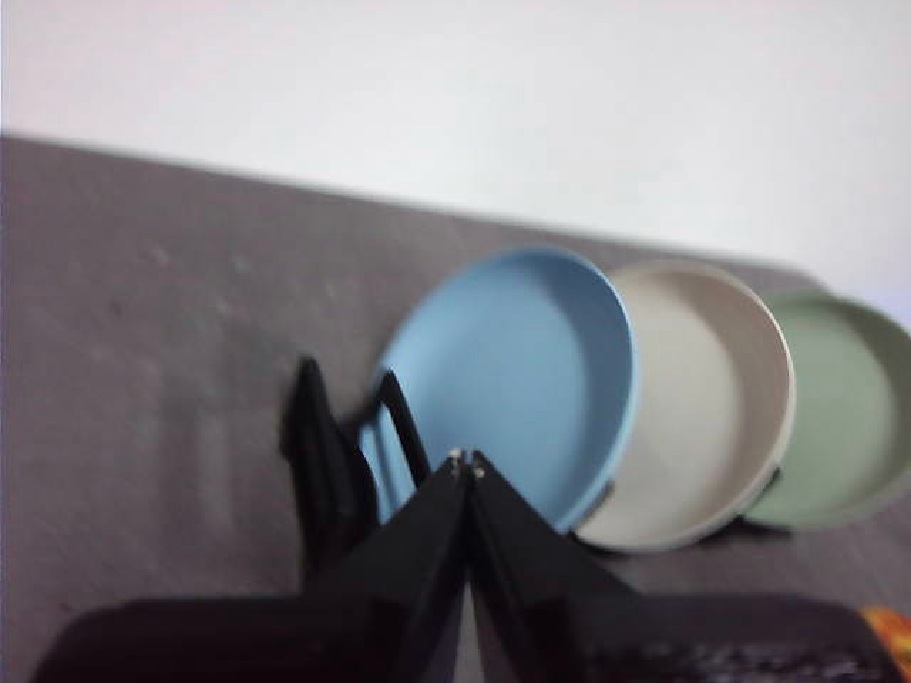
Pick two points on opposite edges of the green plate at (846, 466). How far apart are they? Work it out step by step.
True size ≈ 17.9 cm
Opposite edges: (824, 525), (848, 302)
Apparent size = √((848 - 824)² + (525 - 302)²) = 224 px
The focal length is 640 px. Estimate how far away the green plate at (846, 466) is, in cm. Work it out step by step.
Depth = focal length × true size / apparent size = 640 × 17.9 / 224 = 51.1 cm
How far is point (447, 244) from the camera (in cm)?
76.6
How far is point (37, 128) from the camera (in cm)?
64.9
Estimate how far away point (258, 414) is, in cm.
44.8
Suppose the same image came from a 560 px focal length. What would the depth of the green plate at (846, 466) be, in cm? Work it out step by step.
Depth = focal length × true size / apparent size = 560 × 17.9 / 224 = 44.8 cm
